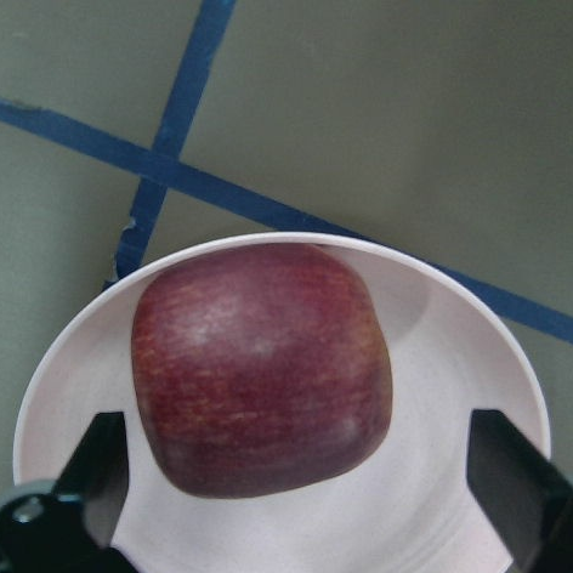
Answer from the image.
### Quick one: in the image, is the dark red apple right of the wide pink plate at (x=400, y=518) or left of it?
left

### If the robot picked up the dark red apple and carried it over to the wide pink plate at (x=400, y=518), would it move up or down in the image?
down

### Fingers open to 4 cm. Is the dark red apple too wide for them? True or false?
true

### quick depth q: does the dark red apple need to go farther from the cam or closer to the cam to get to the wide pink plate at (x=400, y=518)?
farther

